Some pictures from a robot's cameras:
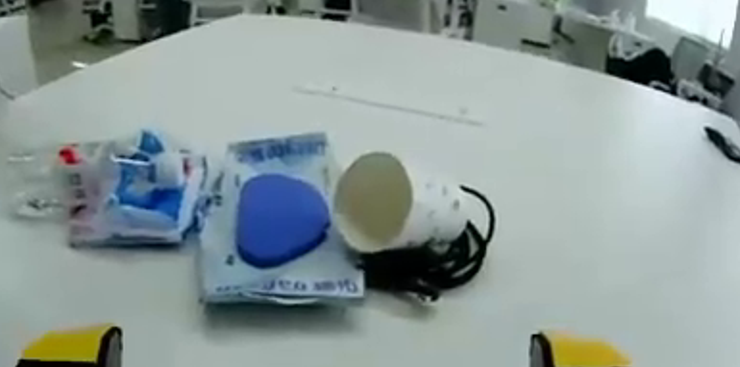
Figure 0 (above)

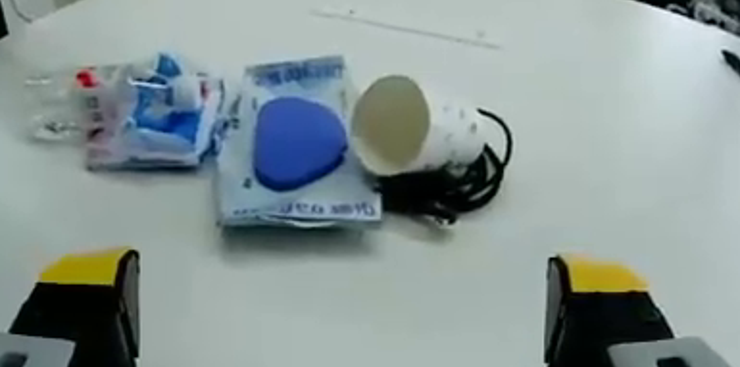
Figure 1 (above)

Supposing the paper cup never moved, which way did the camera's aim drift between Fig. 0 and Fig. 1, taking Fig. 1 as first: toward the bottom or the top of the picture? The top
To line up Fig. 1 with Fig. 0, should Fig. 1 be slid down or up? Down
